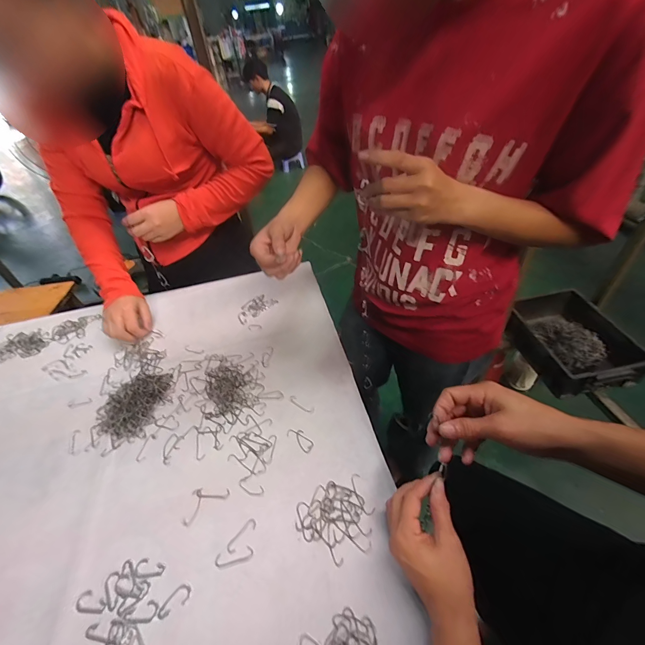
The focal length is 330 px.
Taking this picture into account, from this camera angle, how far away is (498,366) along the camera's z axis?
1.237 meters

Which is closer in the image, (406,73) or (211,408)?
(406,73)

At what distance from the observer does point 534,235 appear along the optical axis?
1.455ft

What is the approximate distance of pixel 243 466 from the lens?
0.457 metres

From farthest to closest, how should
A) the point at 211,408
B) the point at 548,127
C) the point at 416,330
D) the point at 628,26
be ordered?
the point at 416,330, the point at 211,408, the point at 548,127, the point at 628,26

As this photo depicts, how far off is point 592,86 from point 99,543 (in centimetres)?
77.4

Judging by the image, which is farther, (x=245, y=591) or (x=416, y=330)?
(x=416, y=330)

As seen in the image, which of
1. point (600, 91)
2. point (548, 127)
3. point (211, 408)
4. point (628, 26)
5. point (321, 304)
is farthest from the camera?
point (321, 304)

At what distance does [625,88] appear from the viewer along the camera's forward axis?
33.8 cm

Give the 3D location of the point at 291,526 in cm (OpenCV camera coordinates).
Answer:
(-3.8, 24.7, 39.8)

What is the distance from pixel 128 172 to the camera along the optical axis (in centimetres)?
63.6

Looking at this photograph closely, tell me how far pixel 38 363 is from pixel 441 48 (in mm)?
844

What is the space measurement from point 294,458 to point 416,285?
0.329m

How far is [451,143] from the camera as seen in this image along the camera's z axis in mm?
396

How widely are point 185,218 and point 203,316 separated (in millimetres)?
206

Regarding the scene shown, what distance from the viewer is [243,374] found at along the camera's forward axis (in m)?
0.574

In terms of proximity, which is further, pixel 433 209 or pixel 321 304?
pixel 321 304

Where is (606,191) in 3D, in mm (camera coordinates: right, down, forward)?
(330, -152, 380)

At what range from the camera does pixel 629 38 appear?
31.2 cm

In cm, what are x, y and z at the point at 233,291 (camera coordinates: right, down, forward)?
(-20.5, -7.1, 75.5)

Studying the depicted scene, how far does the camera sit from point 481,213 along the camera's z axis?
41.2 centimetres

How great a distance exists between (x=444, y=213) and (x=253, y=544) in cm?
45.6

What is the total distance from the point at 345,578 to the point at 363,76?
631mm
